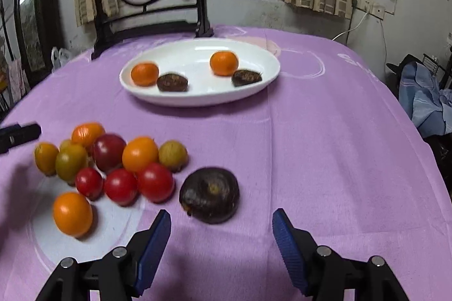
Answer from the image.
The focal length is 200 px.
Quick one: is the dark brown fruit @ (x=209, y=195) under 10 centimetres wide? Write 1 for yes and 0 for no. 1
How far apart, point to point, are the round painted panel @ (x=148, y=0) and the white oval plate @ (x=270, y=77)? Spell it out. forty-four centimetres
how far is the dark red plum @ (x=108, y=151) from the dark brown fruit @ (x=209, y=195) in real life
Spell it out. ten centimetres
